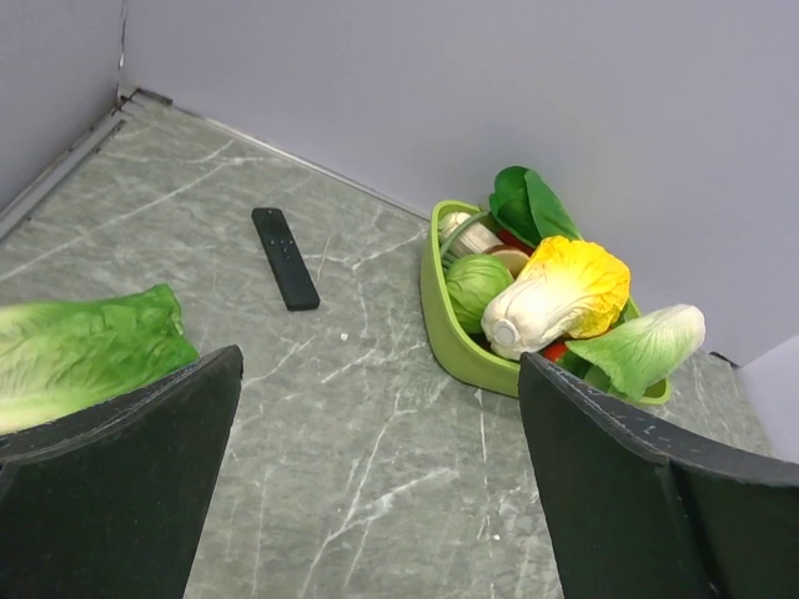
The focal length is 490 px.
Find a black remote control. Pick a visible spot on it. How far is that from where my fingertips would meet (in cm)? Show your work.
Where the fingertips would meet: at (378, 360), depth ~ 14.9 cm
Black remote control: at (290, 271), depth ~ 55.9 cm
Forward = object depth - fingertip depth = 55.9 - 14.9 = 41.0 cm
Right of the fingertips ~ -11.7 cm
Down from the fingertips ~ -5.3 cm
Straight-line distance = sqrt(forward**2 + right**2 + down**2) = sqrt(41.0**2 + (-11.7)**2 + (-5.3)**2) = 43.0 cm
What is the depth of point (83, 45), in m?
0.531
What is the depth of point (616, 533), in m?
0.082
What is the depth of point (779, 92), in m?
0.611
